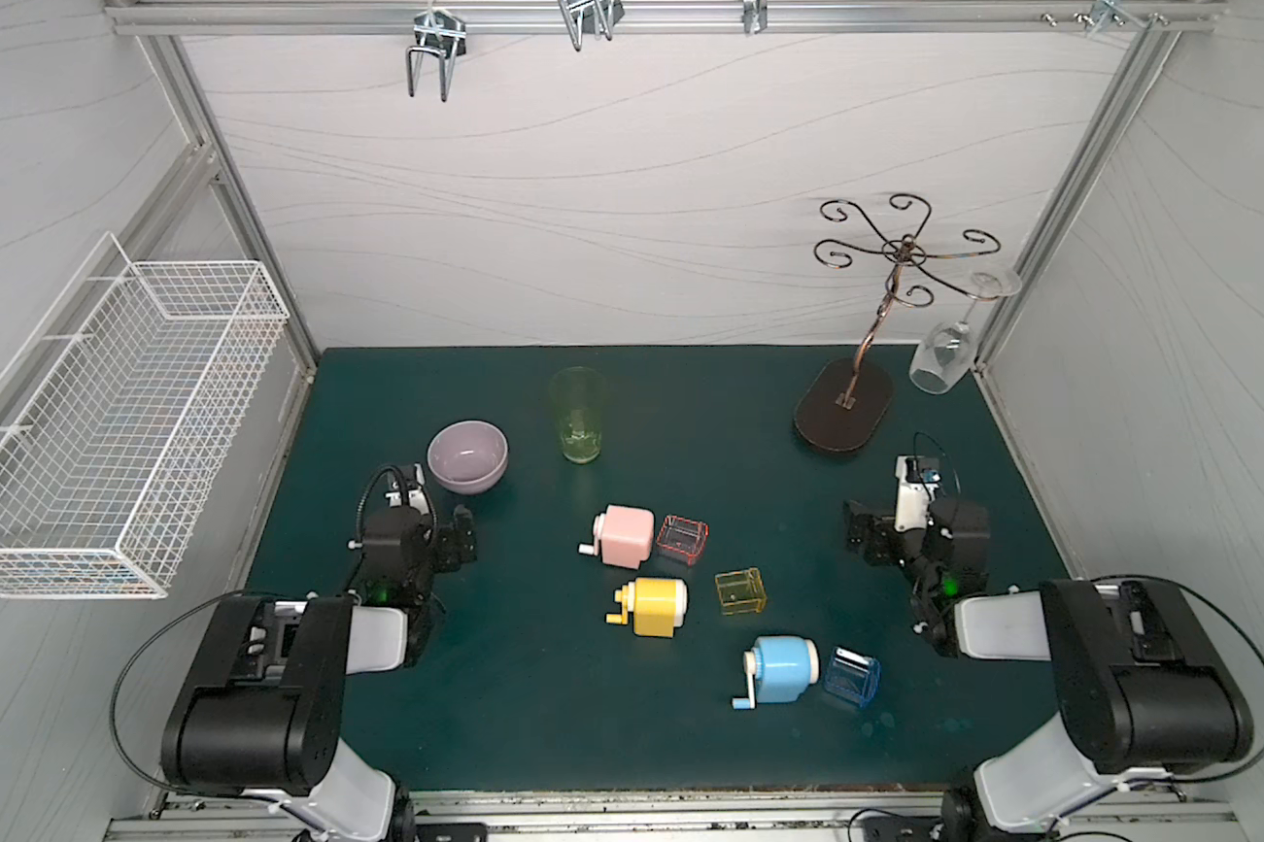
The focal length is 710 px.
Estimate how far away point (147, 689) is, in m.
0.835
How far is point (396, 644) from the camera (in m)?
0.677
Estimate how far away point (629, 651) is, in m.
0.905
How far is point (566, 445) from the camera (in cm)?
106.4
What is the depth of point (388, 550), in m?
0.728
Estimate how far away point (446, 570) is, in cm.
88.6
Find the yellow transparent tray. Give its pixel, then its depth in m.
(746, 588), 0.966 m
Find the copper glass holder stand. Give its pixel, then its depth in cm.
(848, 401), 114.4 cm
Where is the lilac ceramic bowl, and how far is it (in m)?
(469, 455), 1.047 m
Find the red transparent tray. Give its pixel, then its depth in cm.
(685, 544), 99.5 cm
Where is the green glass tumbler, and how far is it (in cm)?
(580, 415), 101.5 cm
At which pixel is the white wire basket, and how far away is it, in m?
(137, 389), 0.756 m
